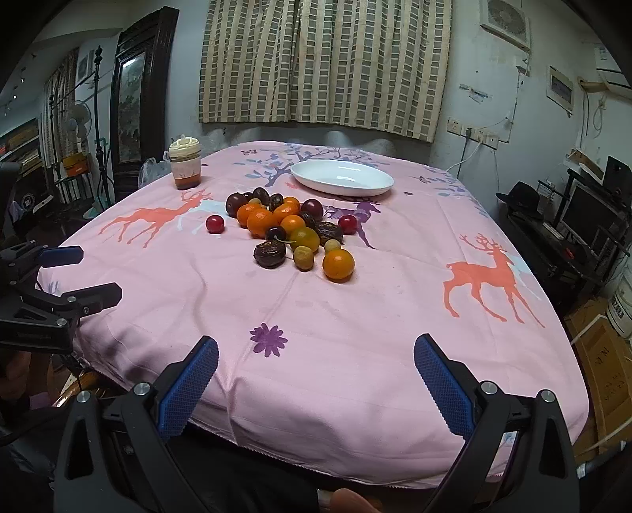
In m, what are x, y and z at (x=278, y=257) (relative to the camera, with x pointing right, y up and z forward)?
(-0.048, 0.014, 0.295)

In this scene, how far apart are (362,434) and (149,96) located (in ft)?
6.444

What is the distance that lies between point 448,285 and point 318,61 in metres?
1.244

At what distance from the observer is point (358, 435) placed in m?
0.146

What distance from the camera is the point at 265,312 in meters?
0.231

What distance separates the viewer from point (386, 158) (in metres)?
0.862

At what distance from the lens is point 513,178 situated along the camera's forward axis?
1.069 meters

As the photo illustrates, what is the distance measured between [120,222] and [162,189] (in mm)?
173

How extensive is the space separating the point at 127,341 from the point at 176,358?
71mm

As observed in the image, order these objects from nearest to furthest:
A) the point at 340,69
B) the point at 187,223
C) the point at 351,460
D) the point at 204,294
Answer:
the point at 351,460, the point at 204,294, the point at 187,223, the point at 340,69

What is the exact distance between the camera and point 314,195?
50.6 centimetres

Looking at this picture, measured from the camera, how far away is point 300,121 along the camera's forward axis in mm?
1090

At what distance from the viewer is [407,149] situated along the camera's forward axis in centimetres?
119.7

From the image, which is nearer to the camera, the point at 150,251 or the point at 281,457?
the point at 281,457

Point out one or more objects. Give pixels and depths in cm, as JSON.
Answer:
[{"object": "lidded jar", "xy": [185, 166], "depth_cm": 48.1}, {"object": "red round fruit", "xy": [215, 223], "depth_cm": 35.2}, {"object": "empty white plate", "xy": [341, 177], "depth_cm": 61.9}]

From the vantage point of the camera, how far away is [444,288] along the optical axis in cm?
29.0

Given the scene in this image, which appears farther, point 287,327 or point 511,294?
point 511,294

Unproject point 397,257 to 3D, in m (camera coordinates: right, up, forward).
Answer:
(0.115, 0.017, 0.336)
